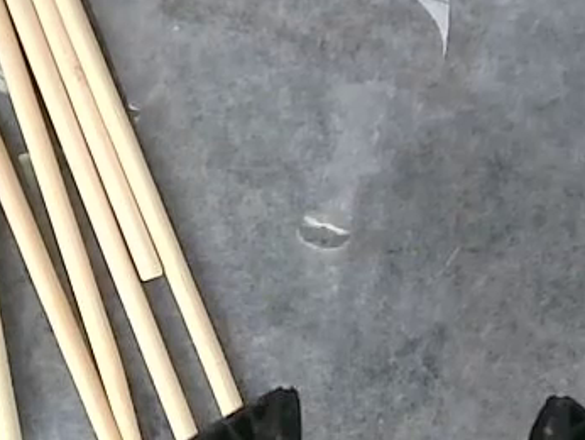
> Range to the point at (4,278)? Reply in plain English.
7.8 in.
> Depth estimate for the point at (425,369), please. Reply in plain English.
About 7.4 in from the camera.
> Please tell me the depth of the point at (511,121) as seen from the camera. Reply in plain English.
7.5 in.
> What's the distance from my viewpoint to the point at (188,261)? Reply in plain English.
That's 7.7 in.
